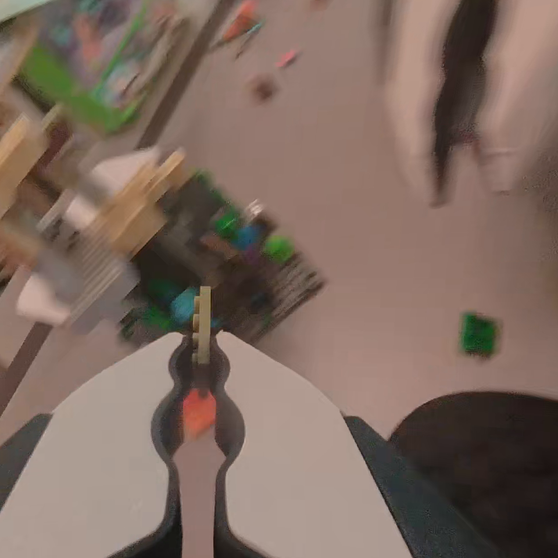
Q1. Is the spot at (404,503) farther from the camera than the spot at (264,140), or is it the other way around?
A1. spot at (264,140)

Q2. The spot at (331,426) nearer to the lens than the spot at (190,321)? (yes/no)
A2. yes

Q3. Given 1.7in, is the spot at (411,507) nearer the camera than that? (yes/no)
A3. no

